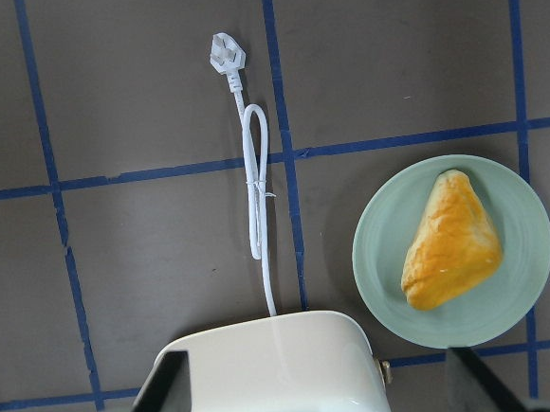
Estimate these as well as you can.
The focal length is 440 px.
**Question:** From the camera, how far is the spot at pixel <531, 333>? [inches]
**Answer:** 18.6 in

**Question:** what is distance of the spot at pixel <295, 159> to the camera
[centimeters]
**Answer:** 45.0 cm

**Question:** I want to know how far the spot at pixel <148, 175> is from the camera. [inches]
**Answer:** 18.0 in

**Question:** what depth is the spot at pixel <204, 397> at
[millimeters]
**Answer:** 352 mm

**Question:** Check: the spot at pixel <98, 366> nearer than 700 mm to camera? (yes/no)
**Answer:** yes

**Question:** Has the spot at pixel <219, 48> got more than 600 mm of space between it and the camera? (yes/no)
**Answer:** no

